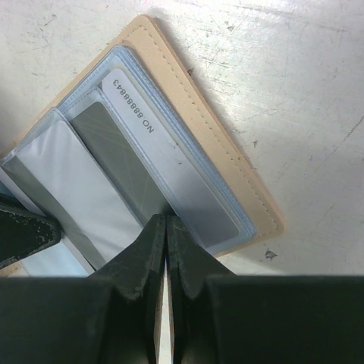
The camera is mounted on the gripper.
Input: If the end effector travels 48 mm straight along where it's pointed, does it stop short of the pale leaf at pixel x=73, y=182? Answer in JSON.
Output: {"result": false}
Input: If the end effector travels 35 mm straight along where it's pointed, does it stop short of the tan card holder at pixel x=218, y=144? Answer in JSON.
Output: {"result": false}
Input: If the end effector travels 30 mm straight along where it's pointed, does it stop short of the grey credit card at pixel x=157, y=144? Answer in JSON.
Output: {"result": false}
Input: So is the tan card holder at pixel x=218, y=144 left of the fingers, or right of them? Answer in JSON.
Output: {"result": "right"}
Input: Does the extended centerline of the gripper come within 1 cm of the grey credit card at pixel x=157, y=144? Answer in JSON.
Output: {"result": false}
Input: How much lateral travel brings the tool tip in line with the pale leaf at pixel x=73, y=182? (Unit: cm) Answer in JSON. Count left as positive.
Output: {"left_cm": 4.6}
